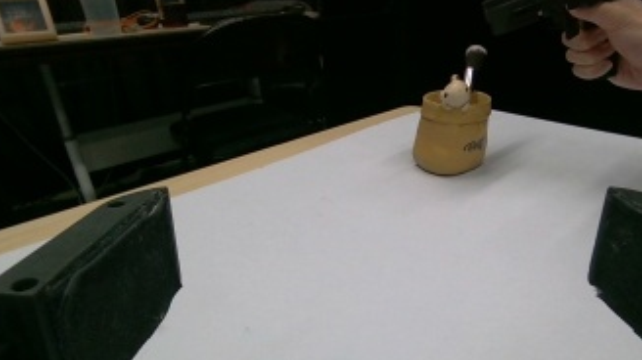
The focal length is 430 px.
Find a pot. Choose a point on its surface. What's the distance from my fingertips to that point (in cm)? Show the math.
Where the fingertips would meet: pixel (392, 209), depth ≈ 11.2 cm
Pot: pixel (451, 134), depth ≈ 45.1 cm
Ahead = object depth - fingertip depth = 45.1 - 11.2 = 33.9 cm
Right of the fingertips ≈ 9.3 cm
Down from the fingertips ≈ -7.4 cm
Distance = sqrt(ahead^2 + right^2 + down^2) = sqrt(33.9^2 + 9.3^2 + (-7.4)^2) = 35.9 cm
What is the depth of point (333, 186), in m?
0.464
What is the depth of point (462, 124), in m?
0.445
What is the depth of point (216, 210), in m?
0.424
